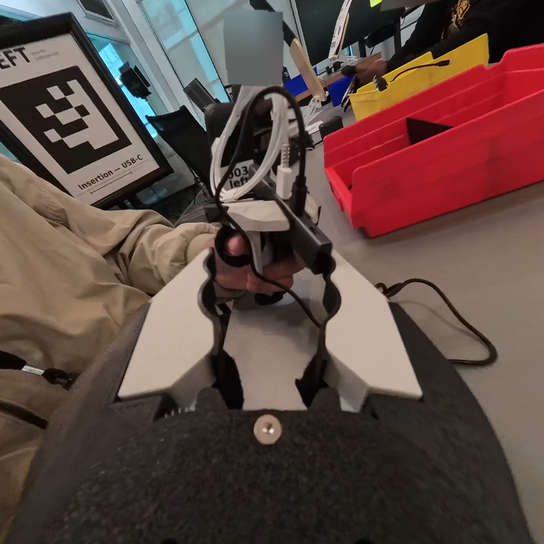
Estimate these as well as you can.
Find the depth of the white plug located at (x=285, y=179). (Unit: centimeters) Roughly is fine. Say it as you would aloud.
Thirteen centimetres.

I want the one farther from the camera, the red bin located at (x=441, y=165) or the framed marker sign located at (x=67, y=118).
The framed marker sign.

Say which is more distant from the camera: the hub located at (x=306, y=235) or the yellow bin located at (x=412, y=79).
The yellow bin.

